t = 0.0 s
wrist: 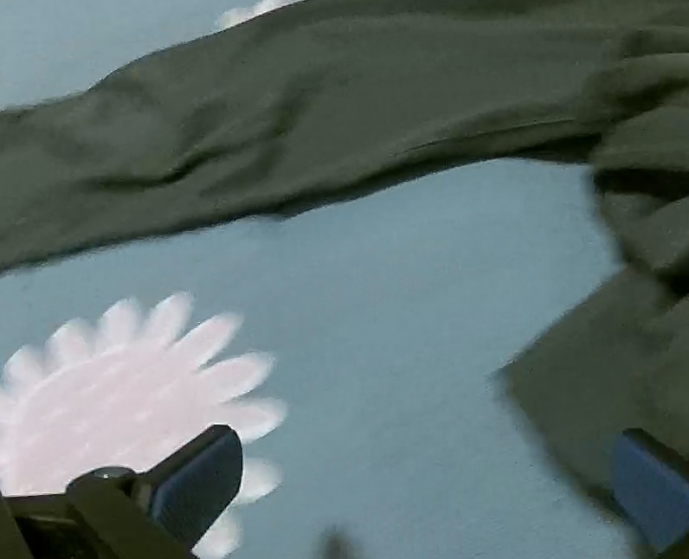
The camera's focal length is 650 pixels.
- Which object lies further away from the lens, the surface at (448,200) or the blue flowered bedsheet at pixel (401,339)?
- I'd go with the surface at (448,200).
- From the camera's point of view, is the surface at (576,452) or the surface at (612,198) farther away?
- I'd go with the surface at (612,198).
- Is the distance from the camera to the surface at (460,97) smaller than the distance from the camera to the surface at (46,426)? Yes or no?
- No
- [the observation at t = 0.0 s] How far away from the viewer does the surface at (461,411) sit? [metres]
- I'd estimate 0.22 m.
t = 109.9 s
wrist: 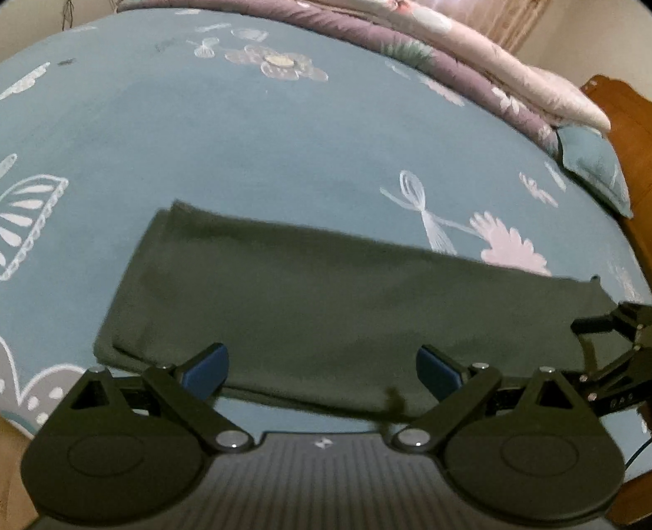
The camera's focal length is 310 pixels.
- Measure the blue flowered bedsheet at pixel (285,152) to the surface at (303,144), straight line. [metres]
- I'd say 0.03 m.
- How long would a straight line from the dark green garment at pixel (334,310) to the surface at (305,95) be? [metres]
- It comes to 0.32 m.
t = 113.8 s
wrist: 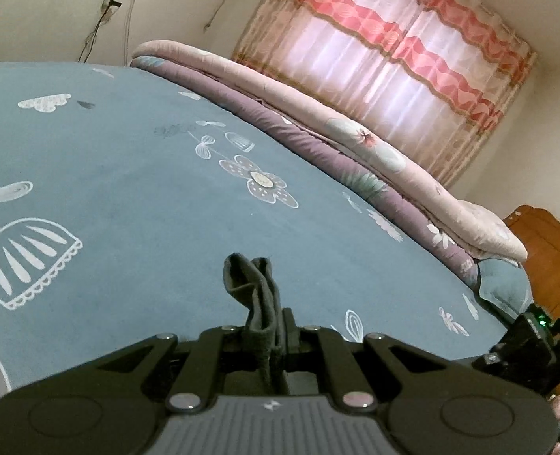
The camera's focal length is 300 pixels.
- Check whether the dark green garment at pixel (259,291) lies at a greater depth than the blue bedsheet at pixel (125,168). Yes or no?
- No
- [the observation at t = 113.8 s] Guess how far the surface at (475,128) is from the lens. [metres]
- The surface at (475,128) sits about 2.07 m away.
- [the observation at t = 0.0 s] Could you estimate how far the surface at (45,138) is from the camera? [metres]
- Close to 0.37 m.
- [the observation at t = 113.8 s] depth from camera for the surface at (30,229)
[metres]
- It's about 0.19 m away.
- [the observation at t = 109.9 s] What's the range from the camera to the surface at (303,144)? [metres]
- Roughly 0.29 m from the viewpoint.
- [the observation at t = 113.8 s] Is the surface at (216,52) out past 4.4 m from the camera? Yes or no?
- No
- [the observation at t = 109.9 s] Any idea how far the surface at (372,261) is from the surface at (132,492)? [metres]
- 0.20 m
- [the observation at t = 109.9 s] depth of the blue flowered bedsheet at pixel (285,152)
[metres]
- I'd estimate 0.28 m.
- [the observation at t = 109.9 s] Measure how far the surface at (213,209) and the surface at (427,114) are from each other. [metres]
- 0.47 m or so.
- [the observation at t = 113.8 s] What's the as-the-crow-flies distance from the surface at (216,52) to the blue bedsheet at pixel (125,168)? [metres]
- About 2.43 m, straight-line.
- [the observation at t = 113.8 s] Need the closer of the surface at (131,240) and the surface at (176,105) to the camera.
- The surface at (131,240) is nearer.
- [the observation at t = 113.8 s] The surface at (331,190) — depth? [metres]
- Close to 0.85 m.
